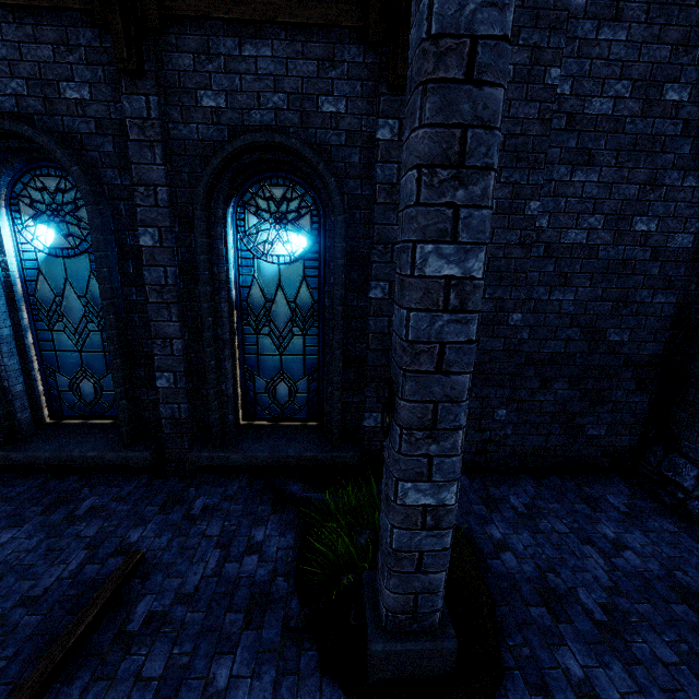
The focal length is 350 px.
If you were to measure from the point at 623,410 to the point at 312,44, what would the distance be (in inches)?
264

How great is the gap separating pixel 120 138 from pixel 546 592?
7092mm

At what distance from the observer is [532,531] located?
4539 mm

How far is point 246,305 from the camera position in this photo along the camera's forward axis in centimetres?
521

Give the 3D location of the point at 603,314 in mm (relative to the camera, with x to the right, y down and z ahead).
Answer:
(3692, -516, 5082)

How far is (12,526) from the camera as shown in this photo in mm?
4340

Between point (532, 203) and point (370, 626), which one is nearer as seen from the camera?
point (370, 626)

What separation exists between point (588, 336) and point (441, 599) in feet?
14.0

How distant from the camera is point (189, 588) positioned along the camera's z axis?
363cm

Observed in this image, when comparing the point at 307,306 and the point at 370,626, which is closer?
the point at 370,626

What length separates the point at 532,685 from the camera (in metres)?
2.89

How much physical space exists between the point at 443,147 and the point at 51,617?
16.8 ft

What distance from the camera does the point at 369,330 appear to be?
4.93 metres

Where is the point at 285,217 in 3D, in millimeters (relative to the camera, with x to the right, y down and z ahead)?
(-899, -1852, 4918)

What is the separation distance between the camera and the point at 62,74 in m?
4.04

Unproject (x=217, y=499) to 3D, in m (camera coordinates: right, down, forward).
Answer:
(-1.86, 2.12, 4.93)

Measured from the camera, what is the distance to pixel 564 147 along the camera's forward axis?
448 cm

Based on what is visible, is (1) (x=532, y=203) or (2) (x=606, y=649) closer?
(2) (x=606, y=649)

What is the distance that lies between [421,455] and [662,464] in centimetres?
530

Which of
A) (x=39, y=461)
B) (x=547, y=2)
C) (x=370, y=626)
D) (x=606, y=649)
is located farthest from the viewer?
(x=39, y=461)

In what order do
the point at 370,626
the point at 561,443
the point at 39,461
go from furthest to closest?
the point at 561,443 → the point at 39,461 → the point at 370,626

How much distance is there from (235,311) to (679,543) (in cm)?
667

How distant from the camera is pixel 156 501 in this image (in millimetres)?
4852
